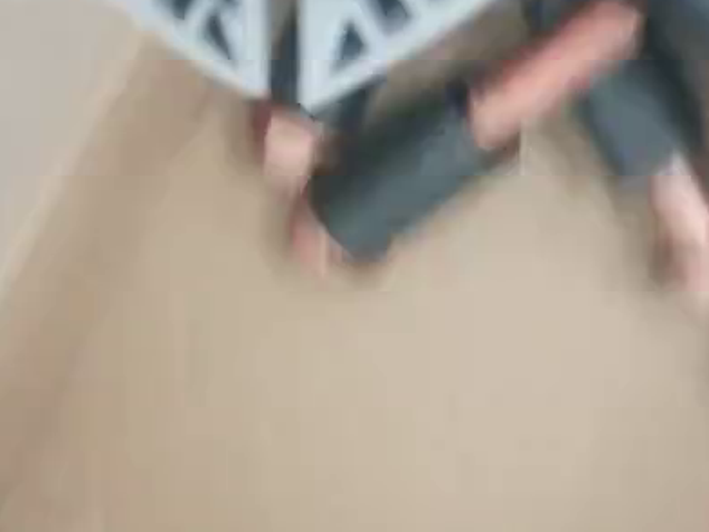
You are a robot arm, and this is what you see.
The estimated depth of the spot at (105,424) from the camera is 9.6 in.
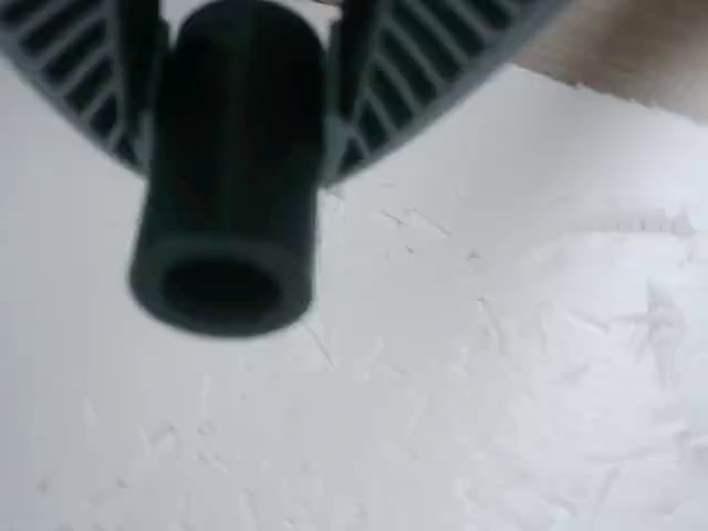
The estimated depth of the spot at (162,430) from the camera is 10.8 in.
